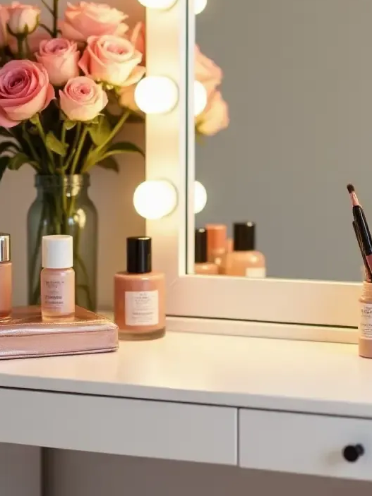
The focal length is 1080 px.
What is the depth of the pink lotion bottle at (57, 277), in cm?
160.1
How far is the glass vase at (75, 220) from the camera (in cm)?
176.4
